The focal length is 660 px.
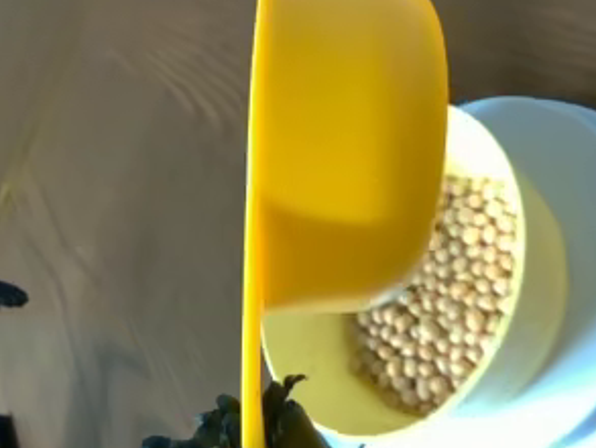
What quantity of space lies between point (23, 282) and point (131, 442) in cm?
37.5

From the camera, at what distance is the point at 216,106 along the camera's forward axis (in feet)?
1.73

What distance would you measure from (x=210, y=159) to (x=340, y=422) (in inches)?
12.31

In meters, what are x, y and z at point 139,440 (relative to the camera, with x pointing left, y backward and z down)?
(0.116, -0.470, 0.157)

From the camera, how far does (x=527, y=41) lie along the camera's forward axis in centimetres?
31.5

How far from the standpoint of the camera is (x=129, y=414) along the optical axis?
1.617 feet

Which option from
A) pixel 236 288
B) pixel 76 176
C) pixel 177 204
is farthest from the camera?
pixel 76 176

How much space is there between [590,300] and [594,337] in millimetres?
11

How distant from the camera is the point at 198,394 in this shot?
43.1 cm

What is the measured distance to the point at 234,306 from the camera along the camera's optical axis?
1.408 ft

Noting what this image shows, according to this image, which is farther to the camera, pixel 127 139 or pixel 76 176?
pixel 76 176

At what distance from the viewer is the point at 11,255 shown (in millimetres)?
842

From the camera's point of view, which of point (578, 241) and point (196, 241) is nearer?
point (578, 241)

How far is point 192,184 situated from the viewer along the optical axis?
521 millimetres

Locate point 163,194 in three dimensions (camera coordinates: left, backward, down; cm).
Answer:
(11.5, -55.2, -2.5)

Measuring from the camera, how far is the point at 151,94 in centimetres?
63.3

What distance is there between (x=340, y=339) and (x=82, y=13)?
2.547 feet
